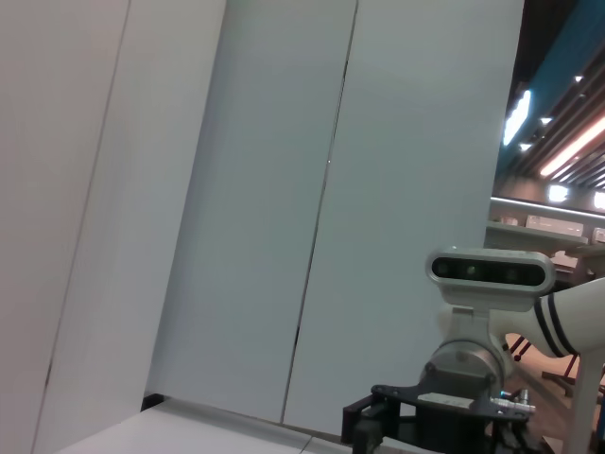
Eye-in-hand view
lens-to-spot at pixel (290, 281) distance: 1.4 m.
deeper object, the spot at pixel (104, 105) vs the spot at pixel (211, 29): The spot at pixel (211, 29).
distance from camera to the spot at pixel (45, 156): 0.9 m.
point-to-point distance the spot at pixel (45, 156)–the spot at pixel (211, 29): 0.6 m.
the spot at pixel (337, 131) depth (from camera): 1.3 m.
the spot at pixel (290, 281) to the spot at pixel (337, 131) dist: 0.4 m.
d(the spot at pixel (104, 105), the spot at pixel (364, 183)): 0.6 m.
the spot at pixel (64, 55) z distance from camera: 0.9 m.
